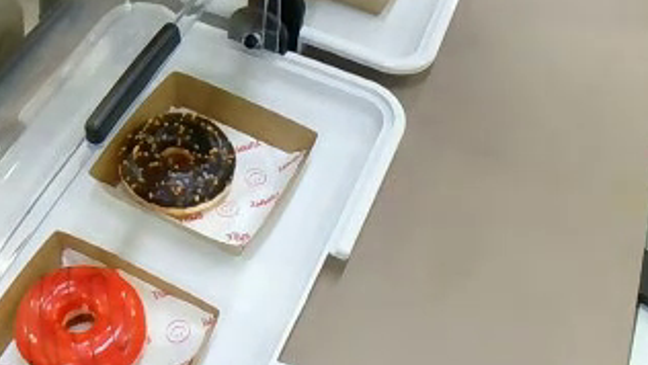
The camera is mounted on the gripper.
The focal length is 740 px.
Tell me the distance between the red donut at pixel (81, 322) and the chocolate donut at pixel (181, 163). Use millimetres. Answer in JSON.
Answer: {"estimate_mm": 154}
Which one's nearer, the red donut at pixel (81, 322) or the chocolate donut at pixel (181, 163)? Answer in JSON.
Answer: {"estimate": "red donut"}
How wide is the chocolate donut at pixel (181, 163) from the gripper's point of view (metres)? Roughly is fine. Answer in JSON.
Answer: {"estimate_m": 0.09}
